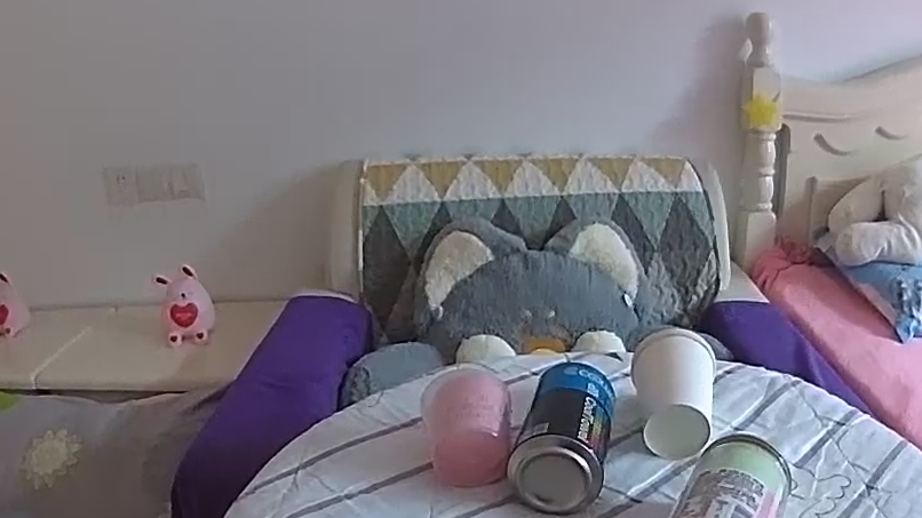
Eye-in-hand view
Operator: If one person said the white paper cup seen at (x=675, y=371) is left of the pink translucent cup seen at (x=466, y=401) and another said the pink translucent cup seen at (x=466, y=401) is left of the white paper cup seen at (x=675, y=371), which claim would be right, the second claim or the first claim?
Robot: the second claim
Operator: Scanning the photo from right to left, which object comes up first: the pink translucent cup seen at (x=466, y=401) or the white paper cup seen at (x=675, y=371)?
Robot: the white paper cup
Operator: Between the grey plush cushion seen at (x=21, y=473) and the image centre, which has the larger pixel x-coordinate, the centre or the object?
Robot: the centre
Operator: Someone directly behind the camera, looking where it looks, wants to face the grey plush cushion seen at (x=21, y=473). Should they turn left or right?
Robot: left
